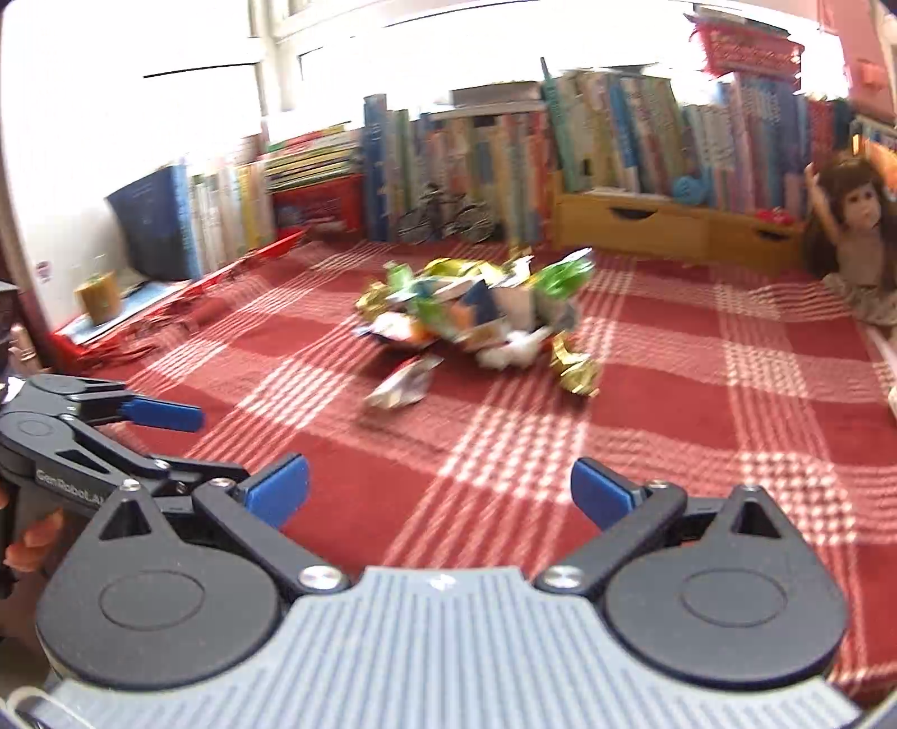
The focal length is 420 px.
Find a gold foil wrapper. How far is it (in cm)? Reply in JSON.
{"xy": [577, 370], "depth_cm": 31.2}
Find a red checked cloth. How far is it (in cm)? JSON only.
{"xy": [733, 375], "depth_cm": 31.0}
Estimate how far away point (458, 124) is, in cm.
66.0
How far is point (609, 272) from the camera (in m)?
0.53
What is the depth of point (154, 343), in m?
0.46
